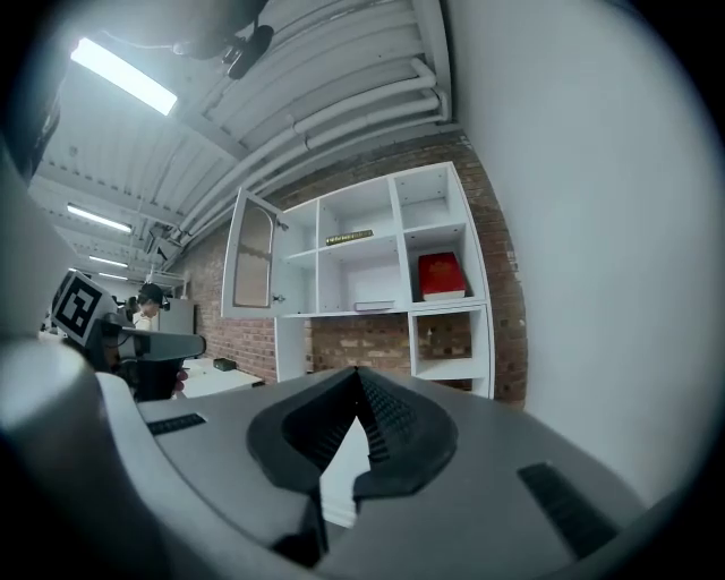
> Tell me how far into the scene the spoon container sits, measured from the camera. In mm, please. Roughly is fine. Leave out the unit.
Not found
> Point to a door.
(255, 259)
